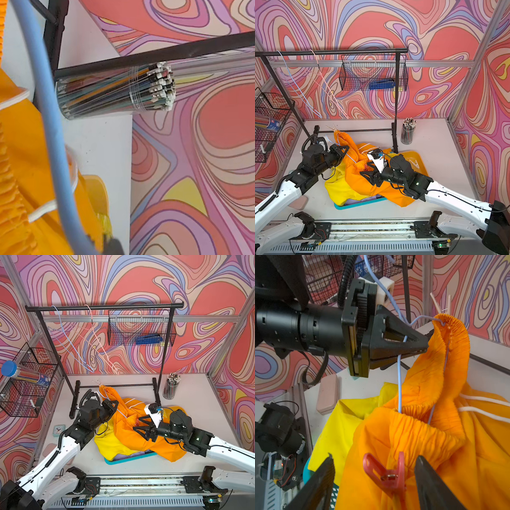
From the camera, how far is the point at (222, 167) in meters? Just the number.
0.809
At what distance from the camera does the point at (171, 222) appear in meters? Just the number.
0.814
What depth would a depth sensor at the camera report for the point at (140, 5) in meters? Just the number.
0.680
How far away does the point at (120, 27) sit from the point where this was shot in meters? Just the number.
0.749
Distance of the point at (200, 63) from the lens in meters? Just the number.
0.886
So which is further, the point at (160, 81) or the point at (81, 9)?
point at (81, 9)
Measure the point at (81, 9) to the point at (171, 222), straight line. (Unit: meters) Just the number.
0.530
